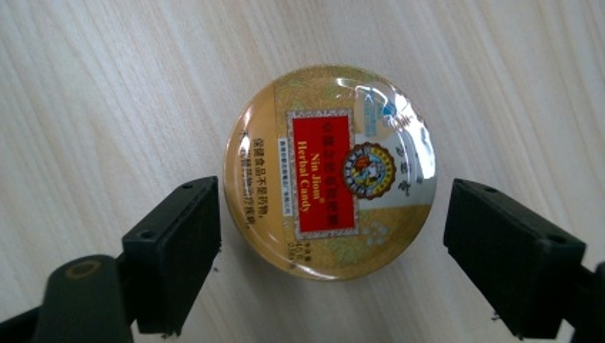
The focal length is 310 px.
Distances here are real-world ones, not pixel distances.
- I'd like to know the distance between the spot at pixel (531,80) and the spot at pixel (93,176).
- 18.4 centimetres
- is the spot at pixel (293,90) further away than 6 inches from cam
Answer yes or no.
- no
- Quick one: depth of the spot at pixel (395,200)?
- 10.4 centimetres
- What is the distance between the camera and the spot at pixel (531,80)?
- 13.4 centimetres
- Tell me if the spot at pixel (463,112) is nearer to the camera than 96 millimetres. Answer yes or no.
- no
